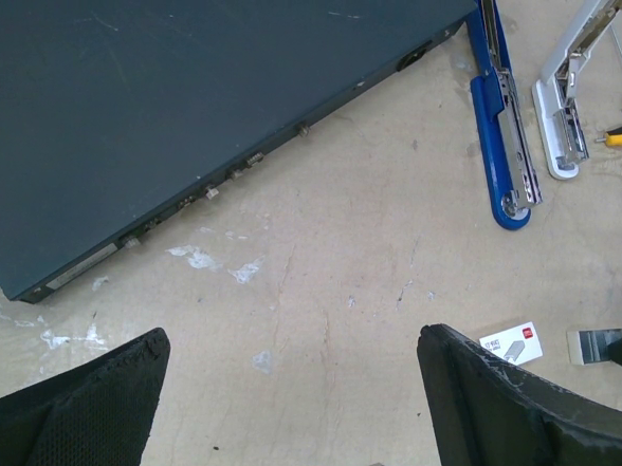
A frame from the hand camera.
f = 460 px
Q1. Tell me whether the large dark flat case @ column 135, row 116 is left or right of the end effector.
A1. Left, as far as I can tell.

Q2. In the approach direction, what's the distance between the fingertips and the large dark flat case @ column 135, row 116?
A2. That'd be 20.5 centimeters.

